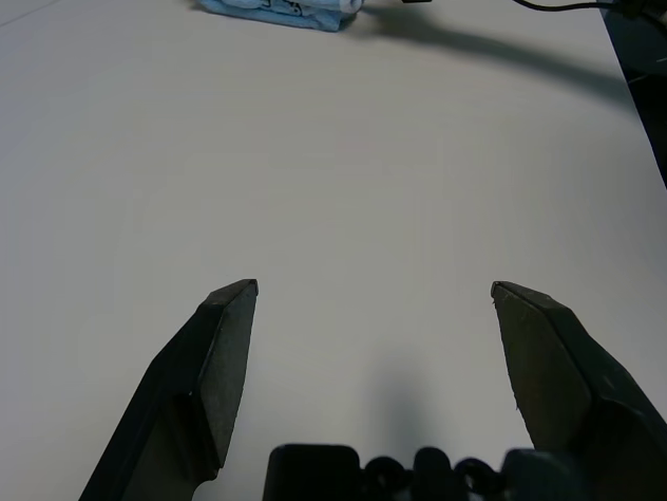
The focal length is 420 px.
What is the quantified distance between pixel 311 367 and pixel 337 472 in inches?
5.16

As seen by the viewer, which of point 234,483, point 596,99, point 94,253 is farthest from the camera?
point 596,99

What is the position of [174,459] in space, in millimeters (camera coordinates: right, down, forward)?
(-28, 37, 74)

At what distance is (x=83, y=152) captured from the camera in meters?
0.294

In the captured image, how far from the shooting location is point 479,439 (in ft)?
0.568

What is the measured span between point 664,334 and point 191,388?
23.7 centimetres

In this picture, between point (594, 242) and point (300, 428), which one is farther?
point (594, 242)

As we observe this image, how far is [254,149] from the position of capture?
0.300 m

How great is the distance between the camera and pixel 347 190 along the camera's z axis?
0.270 metres

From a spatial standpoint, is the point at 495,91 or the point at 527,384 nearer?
the point at 527,384

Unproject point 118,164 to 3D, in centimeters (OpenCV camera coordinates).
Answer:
(-14.8, -5.9, 28.6)

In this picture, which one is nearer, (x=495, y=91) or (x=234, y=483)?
(x=234, y=483)

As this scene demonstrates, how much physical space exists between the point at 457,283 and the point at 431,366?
2.09 inches

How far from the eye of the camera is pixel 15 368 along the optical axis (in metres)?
0.187

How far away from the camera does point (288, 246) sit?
0.236m

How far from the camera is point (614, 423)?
0.242 ft

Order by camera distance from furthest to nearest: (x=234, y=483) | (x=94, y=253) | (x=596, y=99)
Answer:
(x=596, y=99) → (x=94, y=253) → (x=234, y=483)

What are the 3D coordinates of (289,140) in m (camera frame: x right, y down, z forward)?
(-0.032, -0.082, 0.309)

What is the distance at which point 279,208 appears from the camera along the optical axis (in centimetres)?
25.7

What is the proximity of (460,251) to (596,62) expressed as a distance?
0.327m

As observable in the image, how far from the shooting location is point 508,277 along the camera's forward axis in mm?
231

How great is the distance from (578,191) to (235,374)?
0.897 ft

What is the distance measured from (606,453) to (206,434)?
0.244 ft
